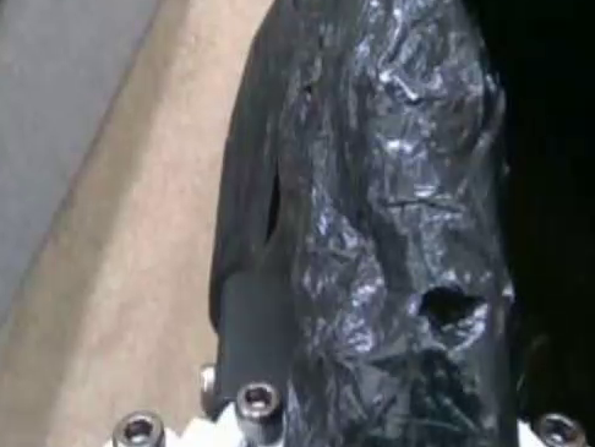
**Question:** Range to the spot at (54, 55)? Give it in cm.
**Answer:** It's about 56.1 centimetres away.

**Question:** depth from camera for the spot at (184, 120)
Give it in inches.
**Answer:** About 25.1 inches from the camera.

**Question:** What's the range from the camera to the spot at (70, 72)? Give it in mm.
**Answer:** The camera is 587 millimetres from the spot at (70, 72).

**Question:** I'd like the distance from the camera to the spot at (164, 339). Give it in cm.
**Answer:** 53.3 centimetres from the camera.

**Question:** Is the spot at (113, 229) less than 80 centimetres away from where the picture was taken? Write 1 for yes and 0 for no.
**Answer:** 1

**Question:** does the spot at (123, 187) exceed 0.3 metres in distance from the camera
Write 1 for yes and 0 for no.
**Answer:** 1

